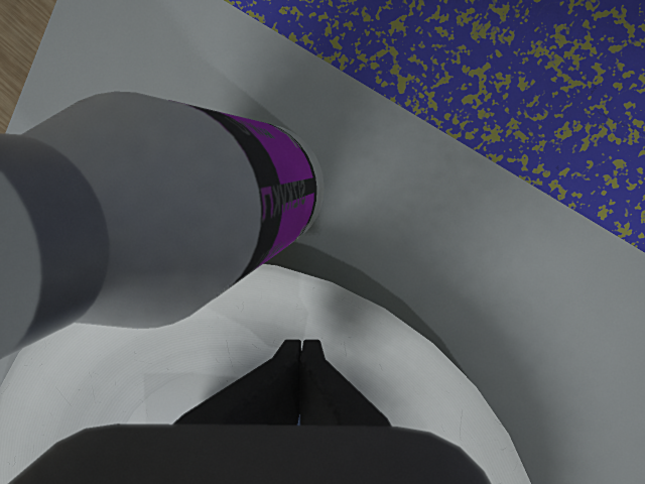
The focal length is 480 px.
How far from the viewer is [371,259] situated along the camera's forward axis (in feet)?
0.609

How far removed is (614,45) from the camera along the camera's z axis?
0.520ft

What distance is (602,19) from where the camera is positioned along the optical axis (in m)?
0.158

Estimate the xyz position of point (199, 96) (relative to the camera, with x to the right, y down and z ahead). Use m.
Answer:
(-0.048, -0.057, 0.187)

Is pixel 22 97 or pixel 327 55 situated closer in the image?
pixel 327 55

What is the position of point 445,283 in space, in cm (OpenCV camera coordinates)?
(4.7, 1.6, 18.2)

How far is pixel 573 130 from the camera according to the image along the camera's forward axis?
0.542 feet

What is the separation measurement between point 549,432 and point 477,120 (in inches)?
4.81

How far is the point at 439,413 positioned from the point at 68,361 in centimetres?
15.2

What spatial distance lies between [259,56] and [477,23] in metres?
0.079

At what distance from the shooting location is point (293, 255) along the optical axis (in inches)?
7.51

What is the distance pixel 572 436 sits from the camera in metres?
0.183

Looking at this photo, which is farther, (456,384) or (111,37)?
(111,37)

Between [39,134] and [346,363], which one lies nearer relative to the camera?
[39,134]

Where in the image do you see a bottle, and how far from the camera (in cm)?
(141, 212), 7.5 cm

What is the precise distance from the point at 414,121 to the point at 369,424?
115 mm

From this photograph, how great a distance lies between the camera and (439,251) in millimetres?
180

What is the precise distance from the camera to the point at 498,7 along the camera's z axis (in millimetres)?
163
